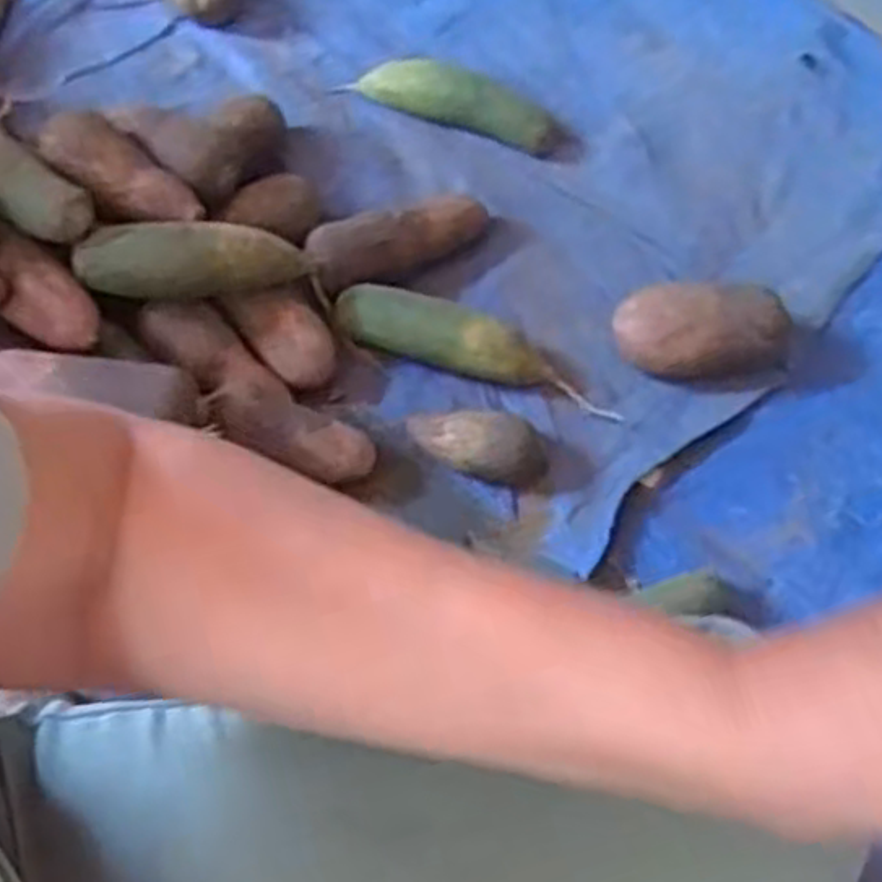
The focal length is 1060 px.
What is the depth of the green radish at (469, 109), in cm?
107.5
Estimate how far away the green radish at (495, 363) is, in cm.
94.8
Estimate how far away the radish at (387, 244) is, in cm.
98.1
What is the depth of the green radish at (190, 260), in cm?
89.1
